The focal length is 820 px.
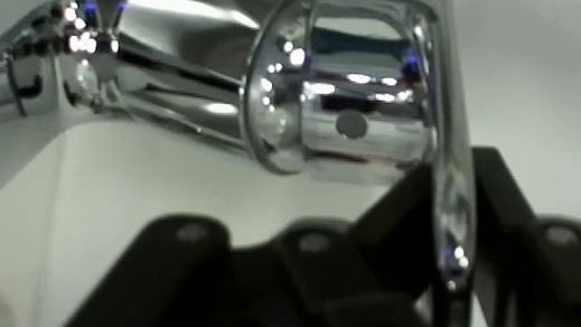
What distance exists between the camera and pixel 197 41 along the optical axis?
0.197 m

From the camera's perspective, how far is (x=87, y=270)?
0.344 meters

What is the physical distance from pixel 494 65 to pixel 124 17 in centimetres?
11.4

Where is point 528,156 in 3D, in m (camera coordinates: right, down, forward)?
(0.072, -0.002, 0.247)

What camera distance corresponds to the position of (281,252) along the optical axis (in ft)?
0.393

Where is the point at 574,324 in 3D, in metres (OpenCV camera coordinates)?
(0.036, 0.020, 0.106)

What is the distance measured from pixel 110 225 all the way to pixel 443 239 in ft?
0.741

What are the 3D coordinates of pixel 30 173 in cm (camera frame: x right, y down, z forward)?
(-10.4, 0.4, 33.0)

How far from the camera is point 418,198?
144 mm

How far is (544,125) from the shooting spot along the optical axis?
244mm

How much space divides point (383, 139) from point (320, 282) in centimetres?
7.6

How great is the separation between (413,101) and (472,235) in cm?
5.3

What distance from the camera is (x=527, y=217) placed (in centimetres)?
13.7

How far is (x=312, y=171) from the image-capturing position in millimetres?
199

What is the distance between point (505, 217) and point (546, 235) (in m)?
0.011

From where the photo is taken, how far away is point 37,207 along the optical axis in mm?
339

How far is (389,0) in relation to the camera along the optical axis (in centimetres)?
19.1
